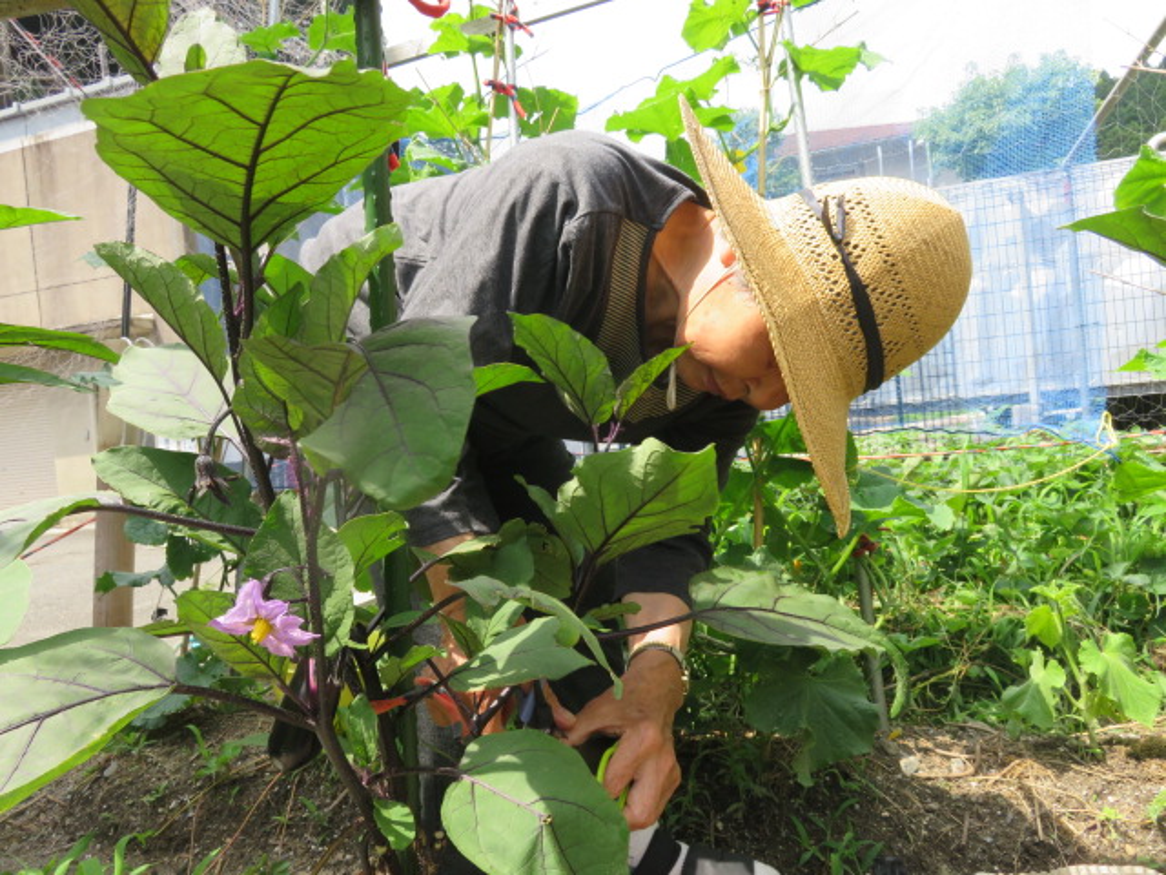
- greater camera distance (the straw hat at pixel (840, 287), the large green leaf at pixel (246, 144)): the straw hat
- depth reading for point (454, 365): 67.2 cm
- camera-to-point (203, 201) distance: 73.1 cm
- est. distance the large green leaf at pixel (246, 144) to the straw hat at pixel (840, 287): 57.0 cm
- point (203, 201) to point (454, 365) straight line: 19.9 cm
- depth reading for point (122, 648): 78.4 cm
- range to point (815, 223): 108.7 cm
